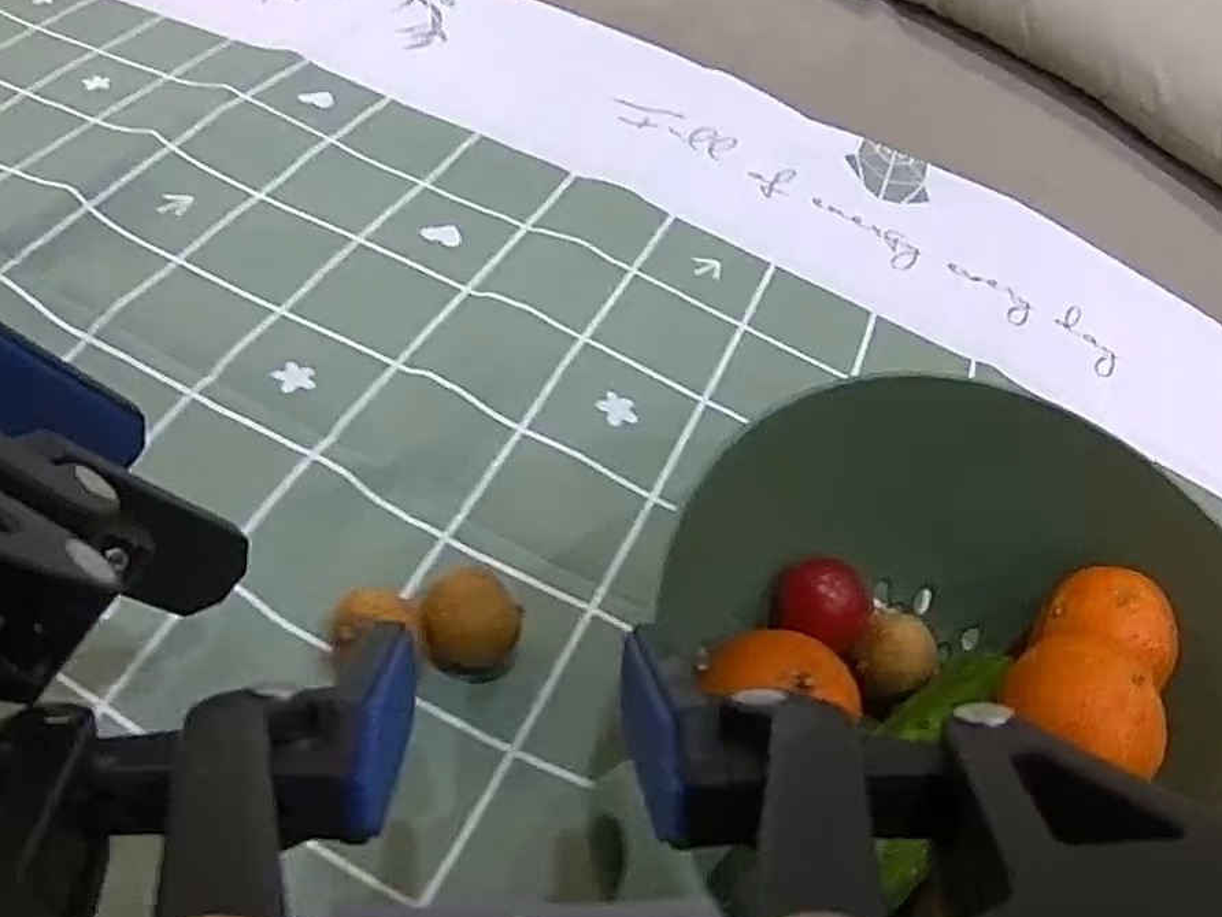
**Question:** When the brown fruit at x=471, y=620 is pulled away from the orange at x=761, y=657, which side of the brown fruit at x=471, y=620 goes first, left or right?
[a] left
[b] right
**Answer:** [a] left

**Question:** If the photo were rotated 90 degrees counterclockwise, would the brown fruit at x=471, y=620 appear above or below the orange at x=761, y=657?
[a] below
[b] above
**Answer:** [a] below

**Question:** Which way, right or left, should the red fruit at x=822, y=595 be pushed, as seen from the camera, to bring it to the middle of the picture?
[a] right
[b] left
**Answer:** [b] left

